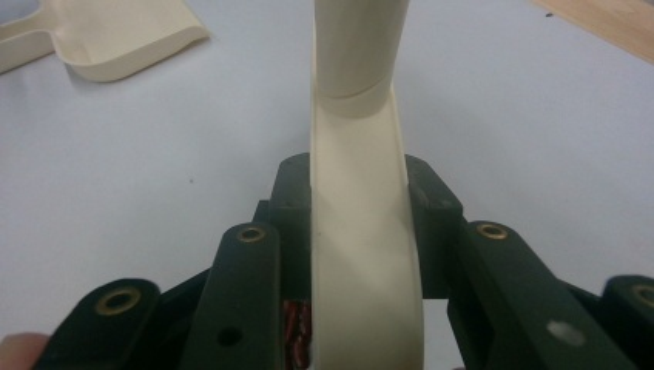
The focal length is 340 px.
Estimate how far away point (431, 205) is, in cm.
7.8
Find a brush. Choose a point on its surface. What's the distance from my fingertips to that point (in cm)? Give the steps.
Where the fingertips would meet: pixel (352, 204), depth ~ 11.2 cm
Brush: pixel (358, 255), depth ~ 7.9 cm
Forward = object depth - fingertip depth = 7.9 - 11.2 = -3.3 cm
Right of the fingertips ~ -0.1 cm
Down from the fingertips ~ 1.0 cm
Straight-line distance = sqrt(forward**2 + right**2 + down**2) = sqrt((-3.3)**2 + (-0.1)**2 + 1.0**2) = 3.4 cm
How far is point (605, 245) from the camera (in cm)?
16.4
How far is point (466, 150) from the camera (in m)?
0.20
